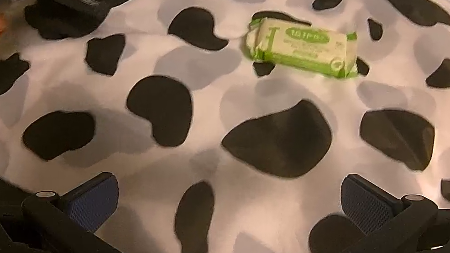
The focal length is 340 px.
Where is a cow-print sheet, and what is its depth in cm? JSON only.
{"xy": [229, 155], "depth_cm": 24.5}
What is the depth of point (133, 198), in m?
0.216
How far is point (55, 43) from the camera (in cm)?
30.8
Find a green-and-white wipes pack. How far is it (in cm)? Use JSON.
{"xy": [275, 41], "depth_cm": 31.1}
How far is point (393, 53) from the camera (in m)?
0.319
